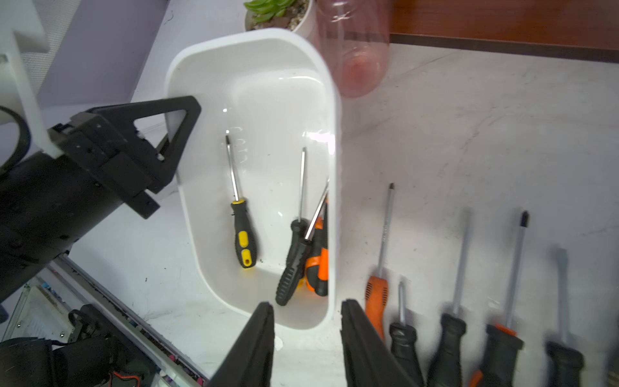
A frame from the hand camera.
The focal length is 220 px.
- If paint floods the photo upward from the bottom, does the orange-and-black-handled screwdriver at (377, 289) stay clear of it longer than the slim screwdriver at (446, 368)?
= yes
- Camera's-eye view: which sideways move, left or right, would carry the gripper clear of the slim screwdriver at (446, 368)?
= left
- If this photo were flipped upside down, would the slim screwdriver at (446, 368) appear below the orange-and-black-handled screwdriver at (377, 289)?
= no
